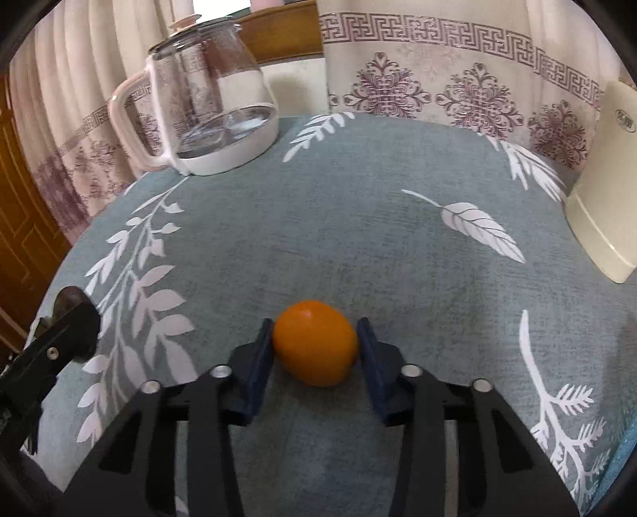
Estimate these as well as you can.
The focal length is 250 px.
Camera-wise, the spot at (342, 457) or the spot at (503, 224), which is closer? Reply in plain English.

The closer one is the spot at (342, 457).

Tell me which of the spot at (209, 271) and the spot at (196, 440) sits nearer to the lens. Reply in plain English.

The spot at (196, 440) is nearer the lens.

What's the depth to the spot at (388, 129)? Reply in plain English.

About 26.8 centimeters from the camera.

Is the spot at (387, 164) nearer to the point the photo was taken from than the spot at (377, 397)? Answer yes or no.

No

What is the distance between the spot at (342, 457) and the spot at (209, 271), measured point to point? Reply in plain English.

That's roughly 14.3 centimeters.

